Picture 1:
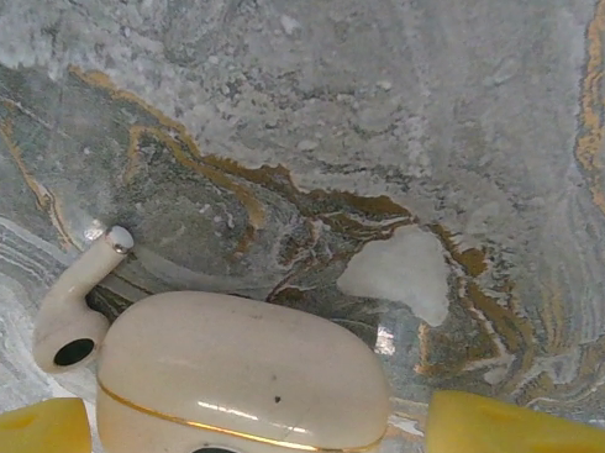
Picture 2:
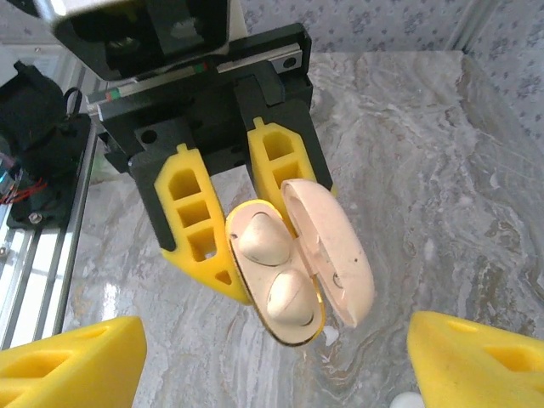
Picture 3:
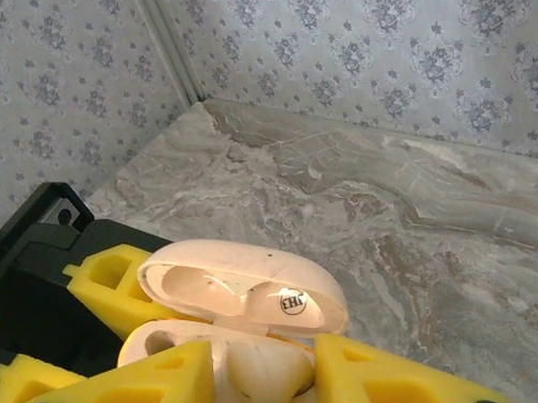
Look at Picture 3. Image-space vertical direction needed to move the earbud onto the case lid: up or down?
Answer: up
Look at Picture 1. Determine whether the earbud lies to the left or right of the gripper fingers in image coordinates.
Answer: left
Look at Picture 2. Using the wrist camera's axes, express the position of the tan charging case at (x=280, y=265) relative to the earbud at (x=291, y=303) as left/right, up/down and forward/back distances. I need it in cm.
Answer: 0.3 centimeters to the left, 1.1 centimeters up, 0.7 centimeters forward
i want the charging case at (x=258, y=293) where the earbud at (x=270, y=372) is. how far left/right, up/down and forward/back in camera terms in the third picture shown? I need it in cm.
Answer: 0.3 centimeters to the right, 1.3 centimeters down, 1.5 centimeters back
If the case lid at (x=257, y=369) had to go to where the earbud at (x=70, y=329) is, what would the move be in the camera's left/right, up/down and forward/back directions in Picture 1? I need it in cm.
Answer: 3.4 centimeters to the left, 0.4 centimeters up, 1.2 centimeters forward
